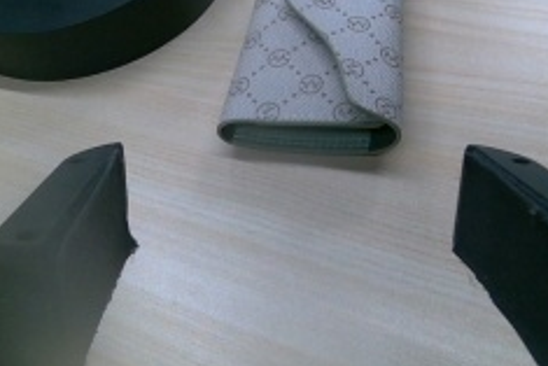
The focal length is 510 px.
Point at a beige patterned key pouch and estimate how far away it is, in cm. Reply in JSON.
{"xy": [318, 50], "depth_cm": 18.7}
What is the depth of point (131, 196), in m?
0.190
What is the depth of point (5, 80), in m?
0.242
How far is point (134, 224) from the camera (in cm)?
18.3
